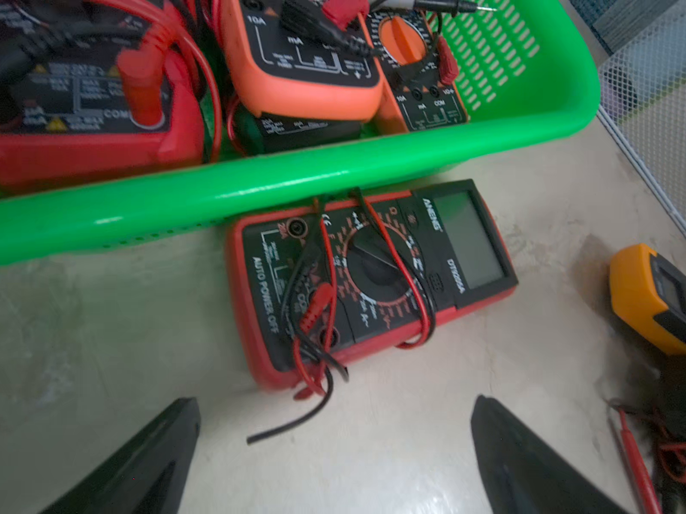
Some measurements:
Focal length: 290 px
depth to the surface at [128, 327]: 15 centimetres
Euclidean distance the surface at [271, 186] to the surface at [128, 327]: 12 centimetres
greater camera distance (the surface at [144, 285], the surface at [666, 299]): the surface at [666, 299]
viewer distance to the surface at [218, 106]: 13 centimetres
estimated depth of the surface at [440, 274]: 18 centimetres
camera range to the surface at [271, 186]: 9 centimetres
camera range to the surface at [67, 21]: 9 centimetres
